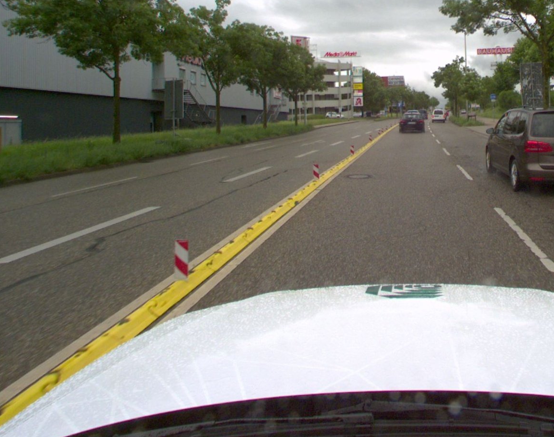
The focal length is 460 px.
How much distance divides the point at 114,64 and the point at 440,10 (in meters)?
16.9

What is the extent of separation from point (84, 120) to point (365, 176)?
34262 millimetres

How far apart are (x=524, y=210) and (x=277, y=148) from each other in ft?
55.1

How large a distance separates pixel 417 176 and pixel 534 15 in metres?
8.90

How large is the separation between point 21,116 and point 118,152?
748 inches

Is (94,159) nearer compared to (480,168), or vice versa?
(480,168)

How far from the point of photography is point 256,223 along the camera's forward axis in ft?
21.3

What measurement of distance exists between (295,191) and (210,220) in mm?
2322

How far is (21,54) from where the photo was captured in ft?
111

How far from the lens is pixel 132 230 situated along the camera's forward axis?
7.29 meters

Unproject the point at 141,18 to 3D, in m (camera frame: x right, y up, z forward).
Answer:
(-5.03, 7.44, 18.16)

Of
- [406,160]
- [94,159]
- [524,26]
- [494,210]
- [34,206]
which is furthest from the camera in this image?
[94,159]

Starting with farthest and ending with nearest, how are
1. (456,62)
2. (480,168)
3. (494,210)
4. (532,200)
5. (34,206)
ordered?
1. (456,62)
2. (480,168)
3. (34,206)
4. (532,200)
5. (494,210)

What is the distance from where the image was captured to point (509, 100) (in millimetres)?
64468

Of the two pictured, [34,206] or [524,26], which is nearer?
[34,206]

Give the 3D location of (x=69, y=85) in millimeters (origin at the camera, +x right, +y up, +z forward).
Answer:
(-14880, 9941, 38133)

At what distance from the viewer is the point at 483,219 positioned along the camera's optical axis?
20.1 ft

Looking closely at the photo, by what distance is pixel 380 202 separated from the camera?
7891 millimetres

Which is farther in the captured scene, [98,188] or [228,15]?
[228,15]

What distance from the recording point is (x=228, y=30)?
95.4 ft

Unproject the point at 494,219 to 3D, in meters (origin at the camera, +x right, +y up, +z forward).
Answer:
(2.97, -0.10, 6.05)

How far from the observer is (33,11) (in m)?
18.0

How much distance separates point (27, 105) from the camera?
35.2 meters
